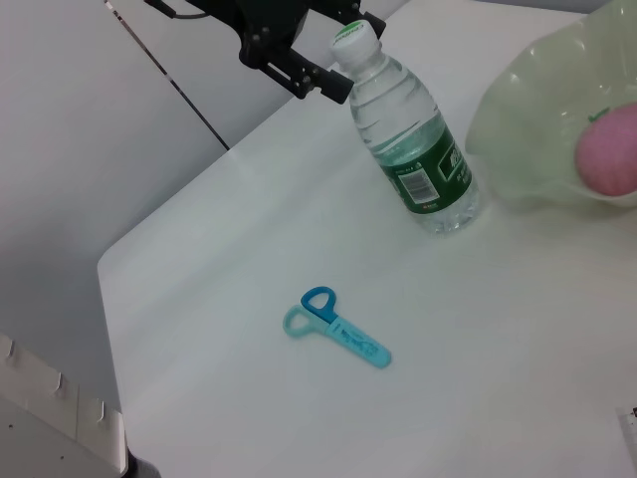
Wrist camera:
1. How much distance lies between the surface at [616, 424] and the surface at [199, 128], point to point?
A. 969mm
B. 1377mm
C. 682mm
C
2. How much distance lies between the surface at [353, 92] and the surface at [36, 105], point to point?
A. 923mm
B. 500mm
B
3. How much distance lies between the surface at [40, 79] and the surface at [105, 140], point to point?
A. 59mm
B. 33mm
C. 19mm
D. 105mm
D
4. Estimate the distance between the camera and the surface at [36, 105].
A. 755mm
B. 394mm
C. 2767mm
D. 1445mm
A
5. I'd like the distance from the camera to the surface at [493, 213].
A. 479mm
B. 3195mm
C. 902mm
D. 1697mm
A
